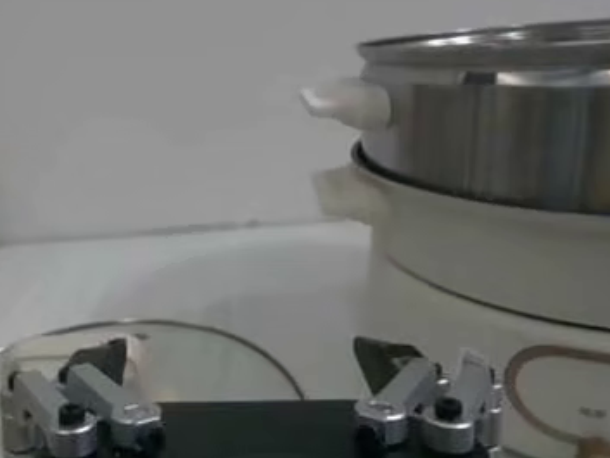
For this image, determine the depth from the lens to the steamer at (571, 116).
261 millimeters

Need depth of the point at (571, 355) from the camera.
299 millimeters

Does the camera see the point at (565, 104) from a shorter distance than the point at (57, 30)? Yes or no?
yes

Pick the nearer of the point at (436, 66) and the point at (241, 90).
the point at (436, 66)

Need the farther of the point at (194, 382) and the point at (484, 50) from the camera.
the point at (194, 382)

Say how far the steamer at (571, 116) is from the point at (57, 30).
548 millimeters

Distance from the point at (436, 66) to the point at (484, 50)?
29 millimeters

